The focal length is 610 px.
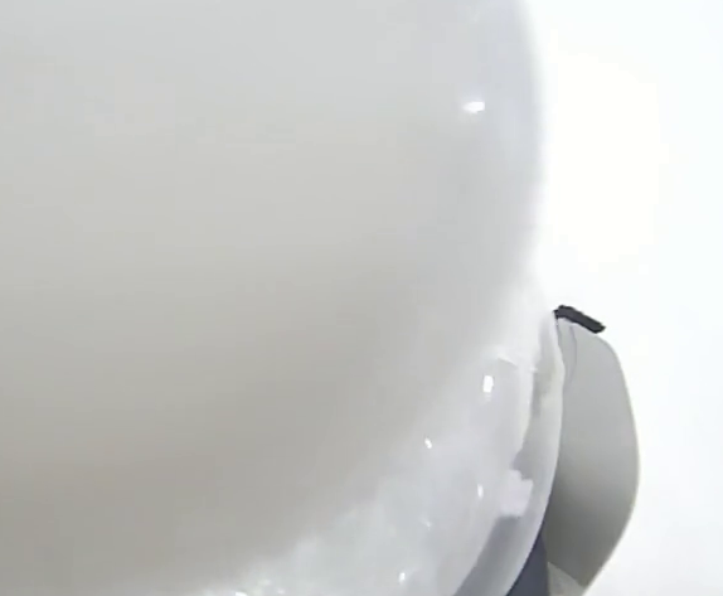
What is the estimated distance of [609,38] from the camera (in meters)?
0.243

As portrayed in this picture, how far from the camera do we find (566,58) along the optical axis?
0.239 metres

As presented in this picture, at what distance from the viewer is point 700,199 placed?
0.230 metres

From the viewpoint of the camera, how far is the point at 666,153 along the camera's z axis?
233 millimetres

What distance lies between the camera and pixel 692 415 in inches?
8.25

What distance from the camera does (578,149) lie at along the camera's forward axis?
0.229m

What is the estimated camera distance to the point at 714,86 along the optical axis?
243 millimetres

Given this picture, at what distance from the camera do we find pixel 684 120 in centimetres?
23.8

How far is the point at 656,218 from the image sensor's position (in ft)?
0.742
